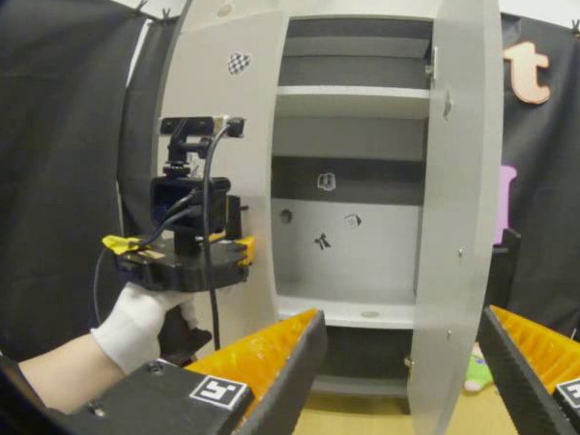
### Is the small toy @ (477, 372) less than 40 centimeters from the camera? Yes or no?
no

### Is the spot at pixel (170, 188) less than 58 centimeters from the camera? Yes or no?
yes

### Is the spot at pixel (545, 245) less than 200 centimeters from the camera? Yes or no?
yes

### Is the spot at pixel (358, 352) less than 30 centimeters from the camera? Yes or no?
no

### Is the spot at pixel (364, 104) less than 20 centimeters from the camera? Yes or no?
no

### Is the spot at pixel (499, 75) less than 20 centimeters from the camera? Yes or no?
yes

